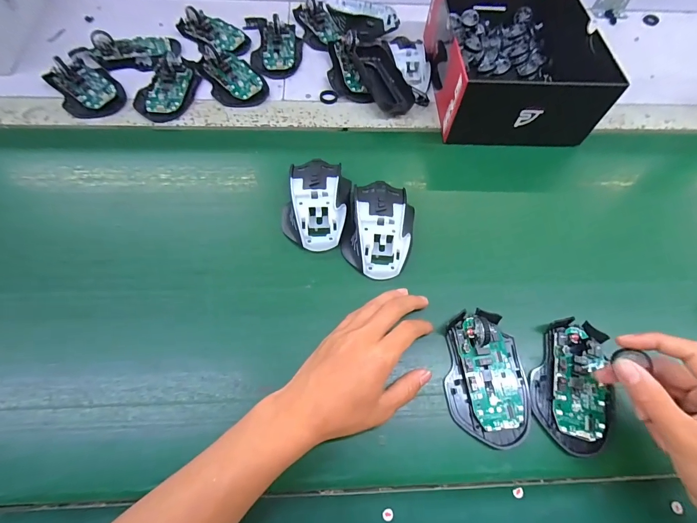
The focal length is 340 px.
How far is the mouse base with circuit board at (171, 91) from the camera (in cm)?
46.6
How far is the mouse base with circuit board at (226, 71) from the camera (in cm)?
48.3
